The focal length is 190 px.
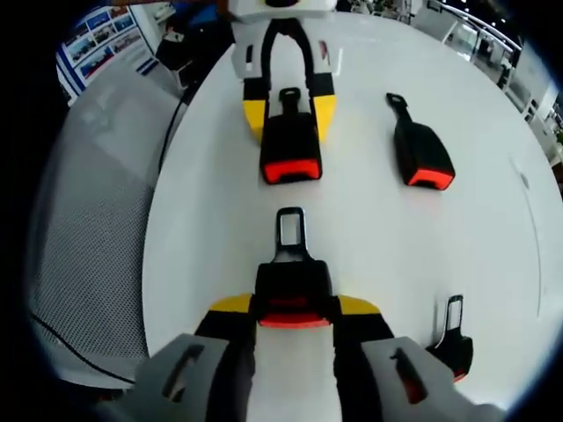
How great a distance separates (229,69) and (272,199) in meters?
0.357

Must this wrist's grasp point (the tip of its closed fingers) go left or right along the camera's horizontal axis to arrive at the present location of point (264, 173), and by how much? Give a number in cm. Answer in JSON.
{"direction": "left", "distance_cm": 2.5}

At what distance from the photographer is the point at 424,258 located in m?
0.119

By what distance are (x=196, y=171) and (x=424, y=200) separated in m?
0.236

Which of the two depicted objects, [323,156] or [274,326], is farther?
[323,156]

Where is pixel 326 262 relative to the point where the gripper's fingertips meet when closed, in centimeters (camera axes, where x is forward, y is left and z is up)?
(0.7, -2.4, 2.6)

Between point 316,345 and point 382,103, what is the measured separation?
0.903 ft

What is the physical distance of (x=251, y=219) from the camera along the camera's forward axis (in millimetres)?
154

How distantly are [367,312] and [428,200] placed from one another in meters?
0.123

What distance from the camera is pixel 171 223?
16.7 cm

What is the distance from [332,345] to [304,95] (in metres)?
0.275

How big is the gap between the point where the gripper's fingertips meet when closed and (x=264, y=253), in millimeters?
42

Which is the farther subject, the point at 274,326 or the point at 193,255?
the point at 193,255

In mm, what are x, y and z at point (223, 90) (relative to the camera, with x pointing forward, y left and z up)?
(254, 115, 214)

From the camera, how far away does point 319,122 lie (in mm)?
157

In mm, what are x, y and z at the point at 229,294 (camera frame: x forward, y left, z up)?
(133, 48, -64)

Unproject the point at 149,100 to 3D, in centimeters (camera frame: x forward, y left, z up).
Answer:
(19.5, 23.3, 18.9)

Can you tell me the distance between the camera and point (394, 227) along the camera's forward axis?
0.438ft

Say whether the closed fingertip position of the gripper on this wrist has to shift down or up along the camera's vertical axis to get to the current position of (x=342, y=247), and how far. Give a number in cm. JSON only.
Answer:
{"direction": "up", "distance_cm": 3.7}

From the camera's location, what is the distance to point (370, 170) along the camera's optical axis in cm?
15.5

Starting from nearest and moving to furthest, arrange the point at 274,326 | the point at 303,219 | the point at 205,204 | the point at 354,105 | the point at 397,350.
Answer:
the point at 397,350 < the point at 274,326 < the point at 303,219 < the point at 205,204 < the point at 354,105

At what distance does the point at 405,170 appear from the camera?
140mm

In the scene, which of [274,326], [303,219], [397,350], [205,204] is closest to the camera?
[397,350]

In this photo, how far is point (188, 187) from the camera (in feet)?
0.590

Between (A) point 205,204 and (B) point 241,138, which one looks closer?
(A) point 205,204

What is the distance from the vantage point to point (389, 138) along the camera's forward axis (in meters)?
0.166

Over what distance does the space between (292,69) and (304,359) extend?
38.9cm
